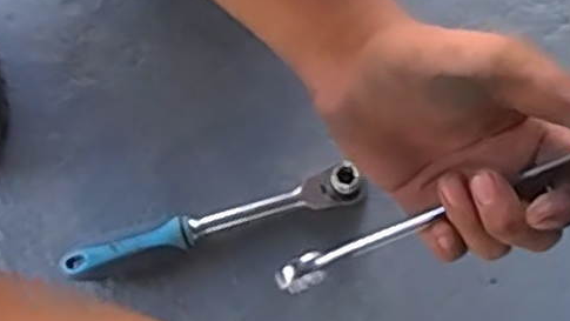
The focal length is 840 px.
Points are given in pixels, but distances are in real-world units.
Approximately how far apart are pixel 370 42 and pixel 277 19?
1.84 inches

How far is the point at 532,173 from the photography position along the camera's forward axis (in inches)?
15.01

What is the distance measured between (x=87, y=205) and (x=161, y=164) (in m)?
0.065

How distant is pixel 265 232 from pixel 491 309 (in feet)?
0.628

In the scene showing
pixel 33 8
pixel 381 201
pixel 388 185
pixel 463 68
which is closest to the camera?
pixel 463 68

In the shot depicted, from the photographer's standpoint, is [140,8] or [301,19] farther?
[140,8]

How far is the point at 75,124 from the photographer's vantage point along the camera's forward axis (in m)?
0.717

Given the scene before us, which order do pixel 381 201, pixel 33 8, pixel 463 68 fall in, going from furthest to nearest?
pixel 33 8 → pixel 381 201 → pixel 463 68

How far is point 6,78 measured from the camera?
0.729m

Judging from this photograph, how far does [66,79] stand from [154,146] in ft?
0.312

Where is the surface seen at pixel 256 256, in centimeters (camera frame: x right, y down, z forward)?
(-2.1, 7.5, 66.9)

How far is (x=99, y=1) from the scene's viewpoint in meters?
0.731

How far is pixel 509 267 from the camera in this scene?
66.9 cm

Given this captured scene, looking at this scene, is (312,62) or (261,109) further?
(261,109)

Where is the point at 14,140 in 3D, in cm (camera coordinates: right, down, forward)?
(-21.9, -1.7, 71.9)

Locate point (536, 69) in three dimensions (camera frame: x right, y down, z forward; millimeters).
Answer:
(107, -38, 348)

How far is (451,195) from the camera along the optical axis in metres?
0.374

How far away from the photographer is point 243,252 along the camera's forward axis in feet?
2.195

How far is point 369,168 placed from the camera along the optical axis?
0.401 metres

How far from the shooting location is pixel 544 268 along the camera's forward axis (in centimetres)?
66.5

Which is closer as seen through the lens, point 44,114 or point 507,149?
point 507,149

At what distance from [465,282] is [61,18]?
404 millimetres

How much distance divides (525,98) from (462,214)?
0.061 m
